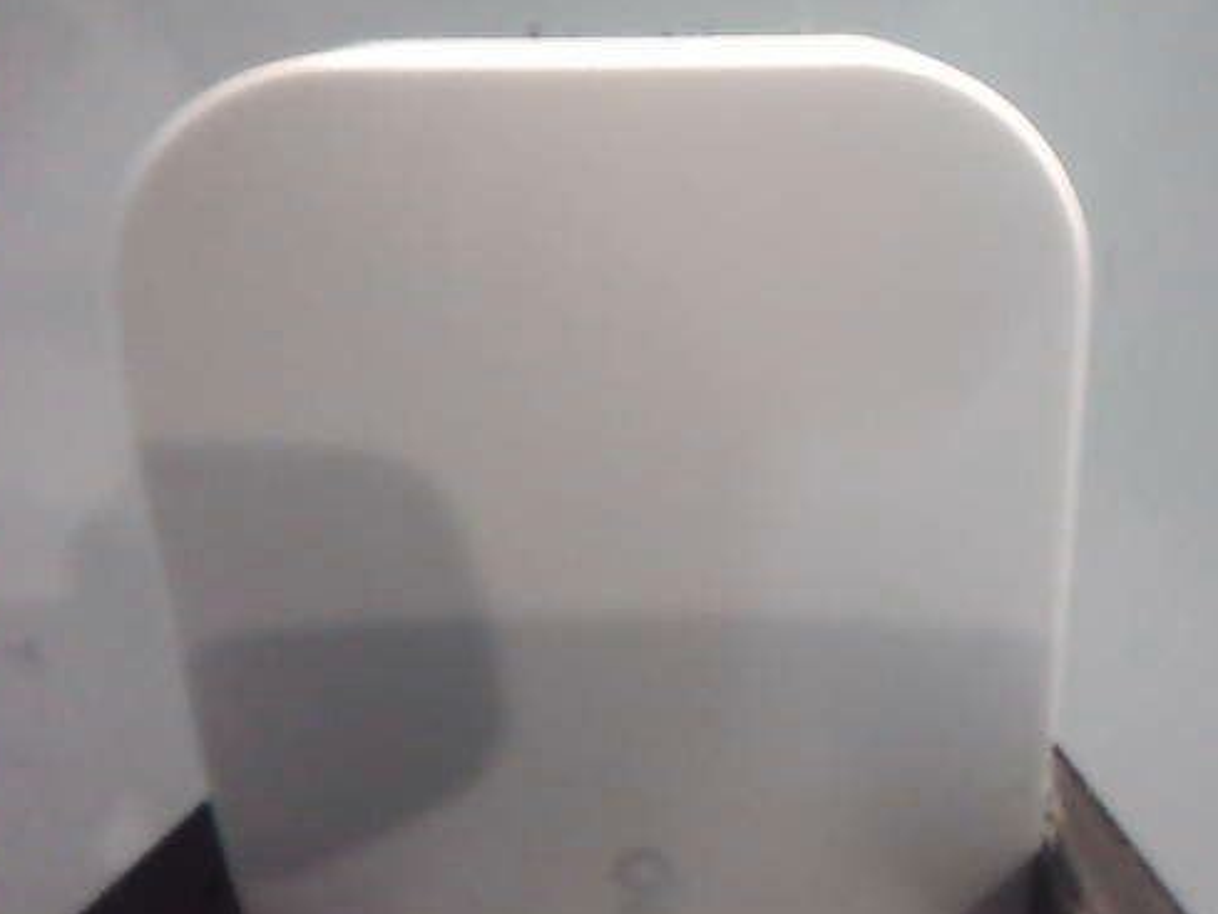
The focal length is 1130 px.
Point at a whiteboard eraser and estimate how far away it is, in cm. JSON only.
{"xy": [612, 453], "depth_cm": 8.1}
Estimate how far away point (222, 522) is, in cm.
8.1
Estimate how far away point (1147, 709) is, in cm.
31.1
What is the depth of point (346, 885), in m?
0.087
